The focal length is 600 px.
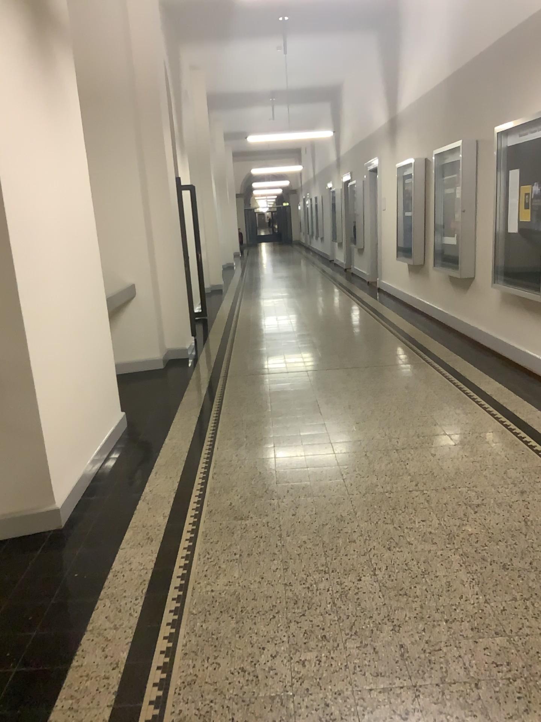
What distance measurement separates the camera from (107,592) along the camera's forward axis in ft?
8.49

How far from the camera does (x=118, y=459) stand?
4066 millimetres

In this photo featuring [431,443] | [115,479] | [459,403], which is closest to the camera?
[115,479]

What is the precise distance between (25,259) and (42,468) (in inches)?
42.7

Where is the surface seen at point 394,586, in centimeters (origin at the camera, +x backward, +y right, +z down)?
(-251, 52, 97)

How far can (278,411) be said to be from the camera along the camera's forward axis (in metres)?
4.84

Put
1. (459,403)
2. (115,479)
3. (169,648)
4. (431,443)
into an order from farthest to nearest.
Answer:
(459,403)
(431,443)
(115,479)
(169,648)

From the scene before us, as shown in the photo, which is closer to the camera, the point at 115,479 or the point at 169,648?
the point at 169,648

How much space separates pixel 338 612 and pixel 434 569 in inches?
20.0

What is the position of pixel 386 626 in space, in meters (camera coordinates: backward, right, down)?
(-2.28, 0.44, 1.03)

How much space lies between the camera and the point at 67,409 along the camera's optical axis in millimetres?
3473

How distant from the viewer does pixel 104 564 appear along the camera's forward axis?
2.81 metres

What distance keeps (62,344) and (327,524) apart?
1793 millimetres

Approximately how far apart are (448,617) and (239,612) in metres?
0.81

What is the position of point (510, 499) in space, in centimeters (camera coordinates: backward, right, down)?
(-316, 127, 77)

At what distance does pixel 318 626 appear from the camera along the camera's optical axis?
7.54 ft

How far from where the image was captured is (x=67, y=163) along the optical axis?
375 centimetres

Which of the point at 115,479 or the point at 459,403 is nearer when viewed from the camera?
the point at 115,479

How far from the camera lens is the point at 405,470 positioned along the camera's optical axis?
3604mm

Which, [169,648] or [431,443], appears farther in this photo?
[431,443]

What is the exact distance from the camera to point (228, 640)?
225 cm

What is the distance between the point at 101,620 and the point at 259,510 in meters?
1.06

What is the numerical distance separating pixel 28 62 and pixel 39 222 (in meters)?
0.89
